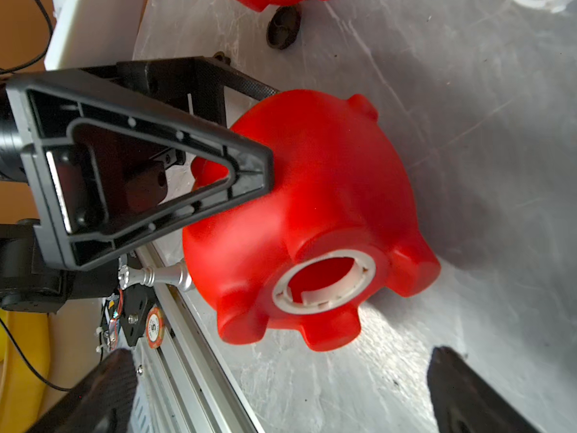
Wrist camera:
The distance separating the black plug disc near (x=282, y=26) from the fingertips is 24.6 cm.
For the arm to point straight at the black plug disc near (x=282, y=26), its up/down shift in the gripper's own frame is 7.4 cm up.
